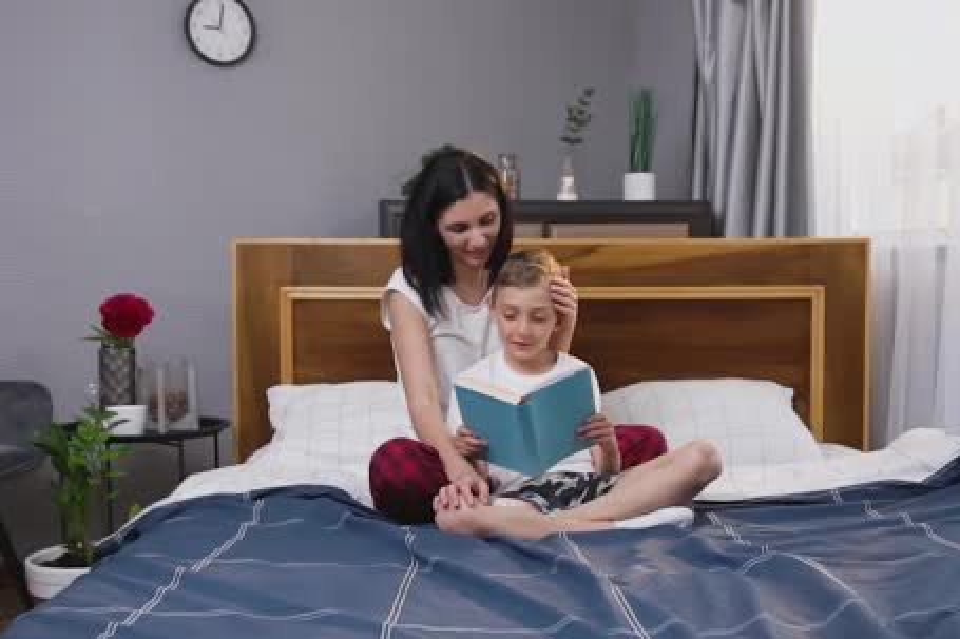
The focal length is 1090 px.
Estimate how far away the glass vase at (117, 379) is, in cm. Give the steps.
Endpoints: (115, 343), (117, 405)
Physical size ≈ 15.2 cm
Apparent size = √((117 - 115)² + (405 - 343)²) = 62 px
Distance = focal length × physical size / apparent size = 1090 × 15.2 / 62 = 267.2 cm
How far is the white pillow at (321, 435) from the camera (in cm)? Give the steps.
Endpoints: (271, 436), (412, 435)
Physical size ≈ 28.6 cm
Apparent size = √((412 - 271)² + (436 - 435)²) = 141 px
Distance = focal length × physical size / apparent size = 1090 × 28.6 / 141 = 221.1 cm
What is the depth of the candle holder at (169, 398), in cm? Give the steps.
Endpoints: (171, 355), (171, 430)
Physical size ≈ 18.7 cm
Apparent size = 430 - 355 = 75 px
Distance = focal length × physical size / apparent size = 1090 × 18.7 / 75 = 271.8 cm
